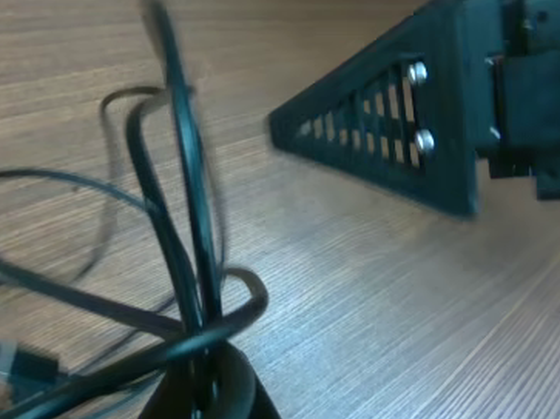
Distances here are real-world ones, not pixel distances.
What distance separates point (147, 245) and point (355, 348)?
19.1cm

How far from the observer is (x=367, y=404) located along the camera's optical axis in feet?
1.331

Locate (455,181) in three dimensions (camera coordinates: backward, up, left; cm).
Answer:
(-16.4, 0.9, -5.4)

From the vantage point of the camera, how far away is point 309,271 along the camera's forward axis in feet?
1.392

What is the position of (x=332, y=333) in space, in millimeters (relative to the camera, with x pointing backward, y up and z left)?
(-412, -99, -41)

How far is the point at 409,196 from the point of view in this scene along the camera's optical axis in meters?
0.177

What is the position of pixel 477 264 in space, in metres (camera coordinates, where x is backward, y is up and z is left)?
(-0.565, -0.058, -0.208)

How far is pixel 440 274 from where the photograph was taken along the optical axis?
1.712 ft

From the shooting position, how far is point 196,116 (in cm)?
42.0

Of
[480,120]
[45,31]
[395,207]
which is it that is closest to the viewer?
[480,120]

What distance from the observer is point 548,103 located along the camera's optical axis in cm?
15.8

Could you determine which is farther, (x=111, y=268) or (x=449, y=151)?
(x=111, y=268)

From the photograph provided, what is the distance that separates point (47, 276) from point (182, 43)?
24.9 cm

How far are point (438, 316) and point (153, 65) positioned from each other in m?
0.349

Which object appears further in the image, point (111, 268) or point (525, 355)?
point (525, 355)

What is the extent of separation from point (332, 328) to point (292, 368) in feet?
0.178

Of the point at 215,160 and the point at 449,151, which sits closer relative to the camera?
the point at 449,151

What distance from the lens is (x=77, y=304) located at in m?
0.303

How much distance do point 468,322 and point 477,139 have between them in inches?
15.71

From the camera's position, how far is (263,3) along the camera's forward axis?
0.537 m

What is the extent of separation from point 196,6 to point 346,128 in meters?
0.346

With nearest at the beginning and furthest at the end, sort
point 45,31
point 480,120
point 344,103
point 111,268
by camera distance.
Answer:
point 480,120 → point 344,103 → point 111,268 → point 45,31

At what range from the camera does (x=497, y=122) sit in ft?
0.540
